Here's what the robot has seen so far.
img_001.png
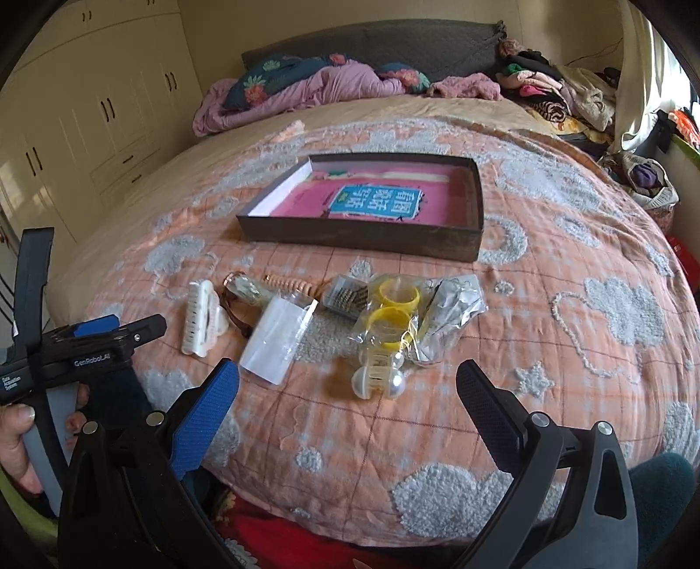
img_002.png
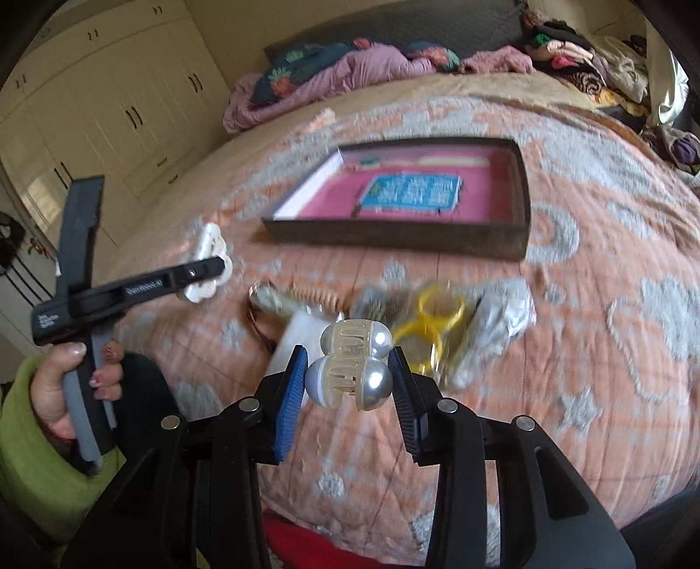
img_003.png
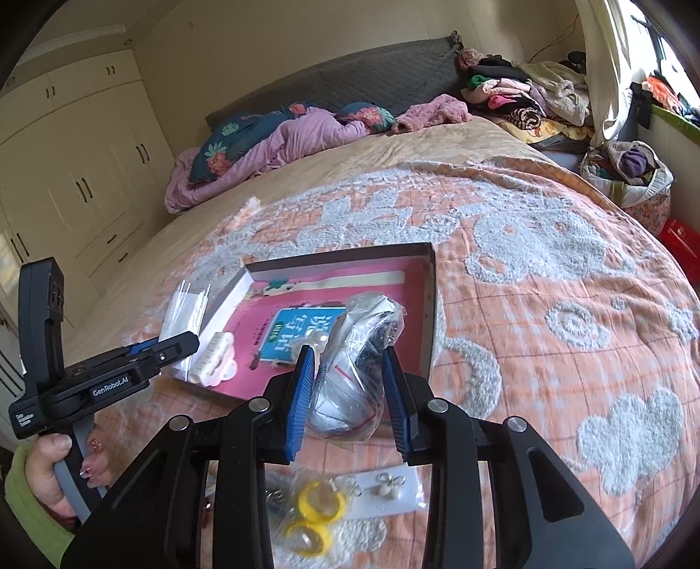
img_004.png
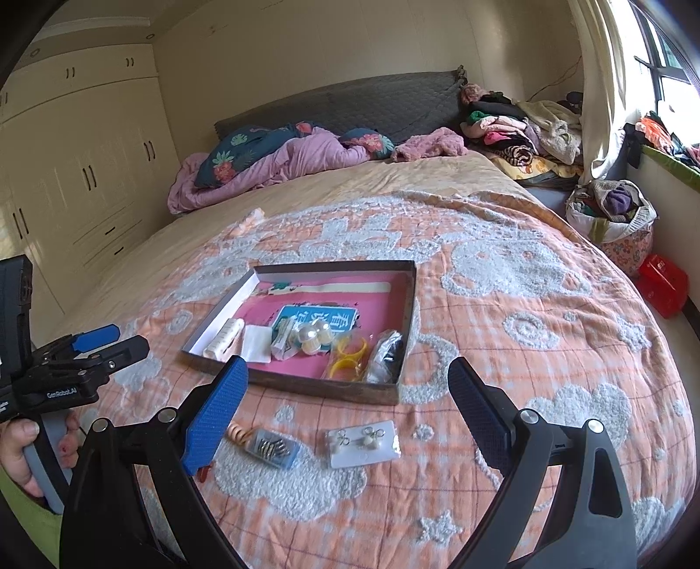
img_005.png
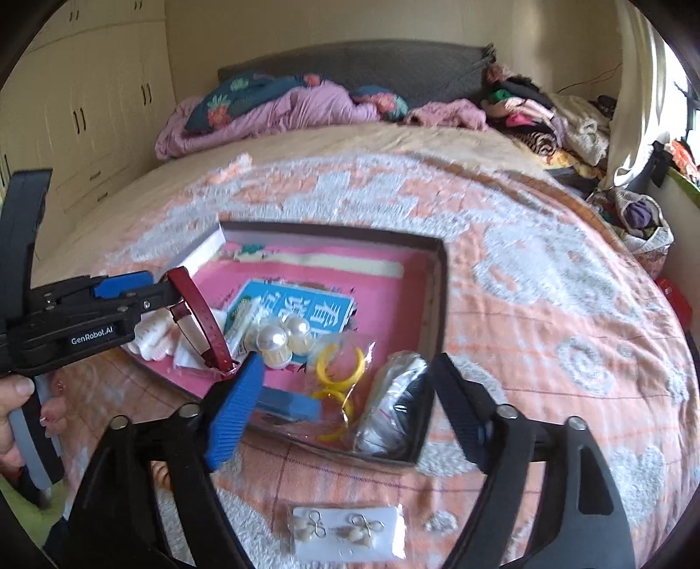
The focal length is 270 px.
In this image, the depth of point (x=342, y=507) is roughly 12.5 centimeters.
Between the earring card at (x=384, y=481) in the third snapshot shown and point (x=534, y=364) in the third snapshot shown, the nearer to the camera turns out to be the earring card at (x=384, y=481) in the third snapshot shown.
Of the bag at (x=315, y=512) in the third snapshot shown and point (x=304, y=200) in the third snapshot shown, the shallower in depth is the bag at (x=315, y=512) in the third snapshot shown.
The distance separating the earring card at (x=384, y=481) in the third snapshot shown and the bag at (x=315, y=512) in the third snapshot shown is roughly 5.8 centimeters.
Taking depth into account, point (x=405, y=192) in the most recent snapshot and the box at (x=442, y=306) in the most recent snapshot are 31.4 centimeters apart.
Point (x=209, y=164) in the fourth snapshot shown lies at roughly 132.6 centimeters from the camera.
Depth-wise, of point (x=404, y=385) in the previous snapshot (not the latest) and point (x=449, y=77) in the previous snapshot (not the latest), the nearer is point (x=404, y=385) in the previous snapshot (not the latest).
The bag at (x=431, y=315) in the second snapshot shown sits 18.6 centimeters from the camera.
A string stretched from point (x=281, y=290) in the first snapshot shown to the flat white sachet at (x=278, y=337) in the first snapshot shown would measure 4.5 centimeters.
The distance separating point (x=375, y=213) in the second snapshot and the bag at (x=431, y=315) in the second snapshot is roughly 16.7 centimeters.
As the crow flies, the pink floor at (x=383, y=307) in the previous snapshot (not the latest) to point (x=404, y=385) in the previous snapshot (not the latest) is 13.5 centimeters.
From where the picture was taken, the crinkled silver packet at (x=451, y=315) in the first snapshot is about 19.4 centimeters away.
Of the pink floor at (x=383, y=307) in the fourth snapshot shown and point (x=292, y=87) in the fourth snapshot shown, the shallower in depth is the pink floor at (x=383, y=307) in the fourth snapshot shown.
